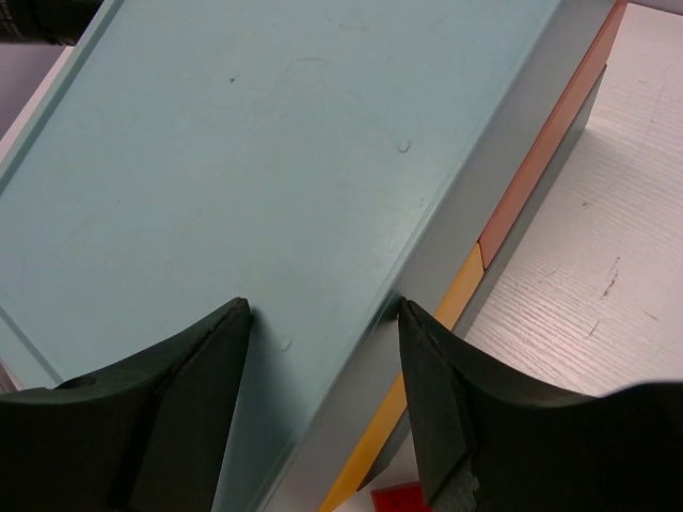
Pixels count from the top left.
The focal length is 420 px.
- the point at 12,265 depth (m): 0.207
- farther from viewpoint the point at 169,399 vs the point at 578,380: point at 578,380
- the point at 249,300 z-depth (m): 0.153
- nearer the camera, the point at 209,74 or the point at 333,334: point at 333,334
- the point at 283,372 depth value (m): 0.141
